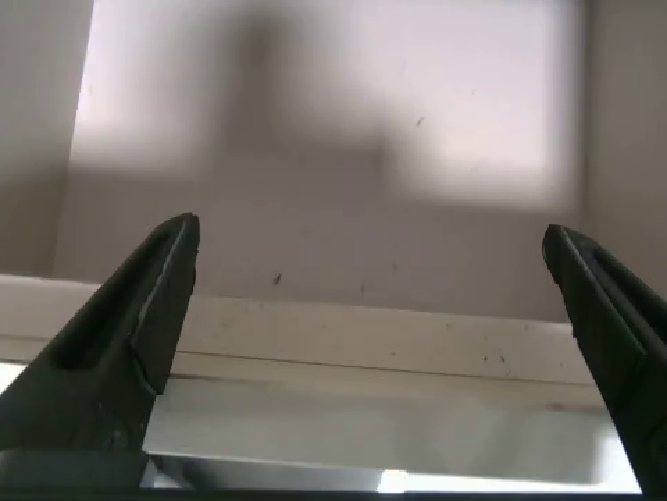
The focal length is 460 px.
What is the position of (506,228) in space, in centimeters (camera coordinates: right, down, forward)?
(10.4, -1.3, 27.0)

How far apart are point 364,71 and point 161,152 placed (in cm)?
13.3

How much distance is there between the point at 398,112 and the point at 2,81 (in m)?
0.21

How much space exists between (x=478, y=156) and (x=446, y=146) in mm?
20

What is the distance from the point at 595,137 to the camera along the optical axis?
0.27 metres

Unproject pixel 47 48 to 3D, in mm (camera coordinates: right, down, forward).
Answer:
(-155, -110, 247)

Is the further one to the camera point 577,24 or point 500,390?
point 577,24

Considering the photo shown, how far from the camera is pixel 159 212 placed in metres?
0.27

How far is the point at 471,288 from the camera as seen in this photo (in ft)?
0.87

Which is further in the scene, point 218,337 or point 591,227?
point 591,227

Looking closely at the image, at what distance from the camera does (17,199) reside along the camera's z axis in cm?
23.2

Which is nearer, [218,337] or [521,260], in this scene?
[218,337]

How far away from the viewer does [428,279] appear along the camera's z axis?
26.7 cm

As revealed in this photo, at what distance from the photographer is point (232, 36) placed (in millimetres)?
281

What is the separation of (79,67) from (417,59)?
0.678ft

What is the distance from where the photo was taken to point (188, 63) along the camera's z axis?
0.28 m

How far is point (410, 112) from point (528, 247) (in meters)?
0.11

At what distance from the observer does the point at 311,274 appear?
26.5 cm

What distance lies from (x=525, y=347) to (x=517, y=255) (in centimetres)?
16.2

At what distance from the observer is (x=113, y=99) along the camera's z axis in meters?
0.28

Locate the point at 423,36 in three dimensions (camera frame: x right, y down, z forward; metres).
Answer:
(0.056, -0.134, 0.283)
